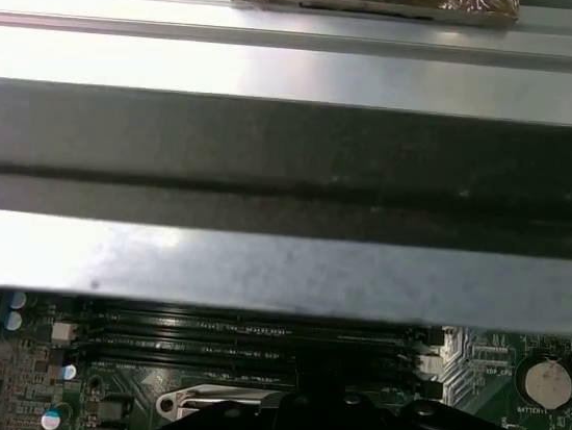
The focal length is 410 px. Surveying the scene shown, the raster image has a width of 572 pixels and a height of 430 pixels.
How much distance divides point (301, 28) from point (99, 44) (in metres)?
0.11

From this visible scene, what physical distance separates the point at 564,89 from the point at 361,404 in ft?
0.69

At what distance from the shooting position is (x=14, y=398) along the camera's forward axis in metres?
0.18

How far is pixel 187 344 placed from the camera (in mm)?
178

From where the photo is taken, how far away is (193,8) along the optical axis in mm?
230

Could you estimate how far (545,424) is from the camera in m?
0.17

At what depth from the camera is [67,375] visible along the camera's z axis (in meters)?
0.17

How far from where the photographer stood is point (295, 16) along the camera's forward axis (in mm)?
228

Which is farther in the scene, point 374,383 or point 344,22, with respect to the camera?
point 344,22

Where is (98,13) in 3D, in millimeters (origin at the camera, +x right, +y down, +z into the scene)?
(-105, -113, 229)

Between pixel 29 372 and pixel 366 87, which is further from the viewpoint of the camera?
pixel 366 87

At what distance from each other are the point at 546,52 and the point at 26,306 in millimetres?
290

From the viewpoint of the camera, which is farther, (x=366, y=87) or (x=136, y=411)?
(x=366, y=87)

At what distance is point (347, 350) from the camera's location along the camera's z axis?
0.580 feet

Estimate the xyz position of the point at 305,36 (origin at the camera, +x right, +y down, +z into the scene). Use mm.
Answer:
(11, -98, 227)

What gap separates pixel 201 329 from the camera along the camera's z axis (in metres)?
0.18

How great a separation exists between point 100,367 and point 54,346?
23 mm

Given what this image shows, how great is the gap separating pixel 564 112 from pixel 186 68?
20.6 cm

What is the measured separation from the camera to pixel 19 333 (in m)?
0.18

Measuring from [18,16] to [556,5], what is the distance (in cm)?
30.3

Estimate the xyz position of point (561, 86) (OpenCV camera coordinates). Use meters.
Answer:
(0.150, -0.070, 0.221)
